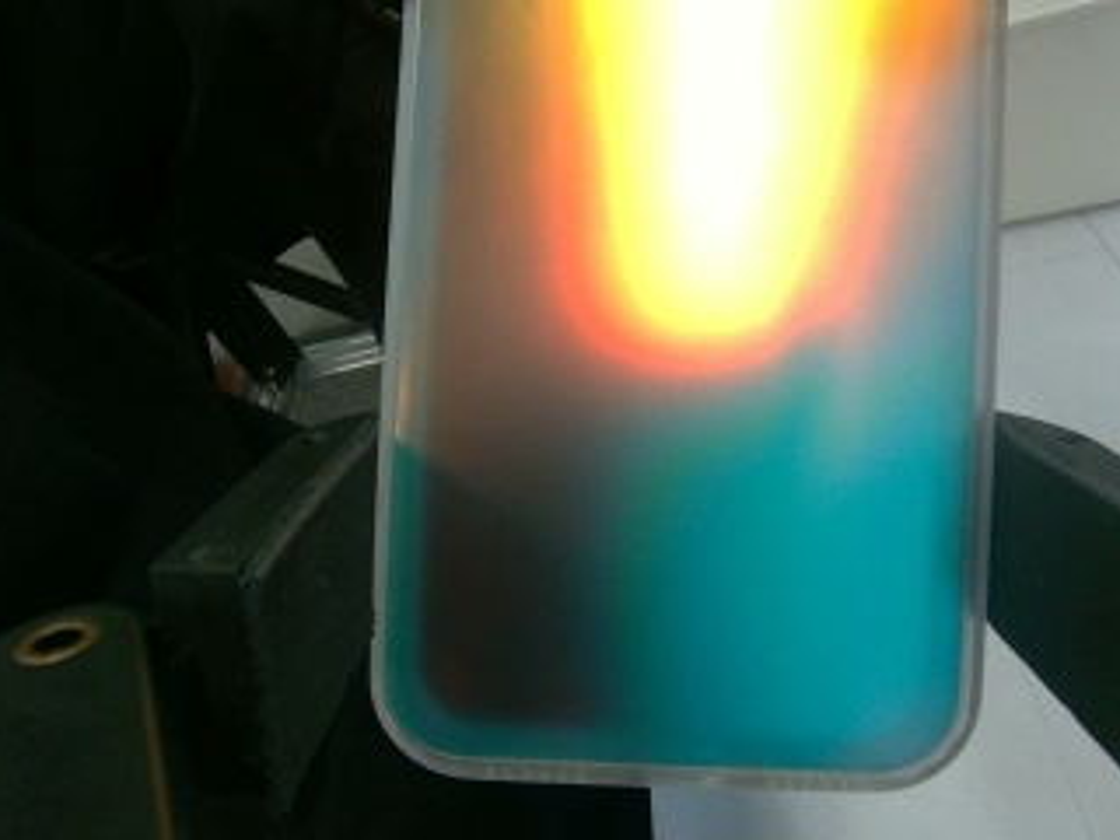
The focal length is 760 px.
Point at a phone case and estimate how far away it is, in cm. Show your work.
Location: (691, 383)
Edge pixels: (387, 381), (992, 397)
Apparent size = √((992 - 387)² + (397 - 381)²) = 605 px
Actual size ≈ 6.6 cm
Distance from the camera = focal length × actual size / apparent size = 760 × 6.6 / 605 = 8.3 cm
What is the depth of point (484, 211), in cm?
8.3
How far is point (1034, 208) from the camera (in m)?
0.315
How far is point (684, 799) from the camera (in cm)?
21.8
